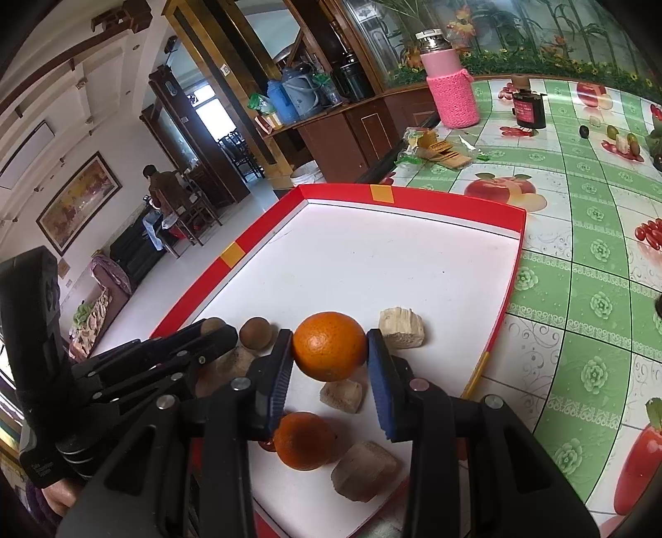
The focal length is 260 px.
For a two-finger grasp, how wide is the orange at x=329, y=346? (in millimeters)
32 millimeters.
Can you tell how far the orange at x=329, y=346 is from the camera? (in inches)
4.0 inches.
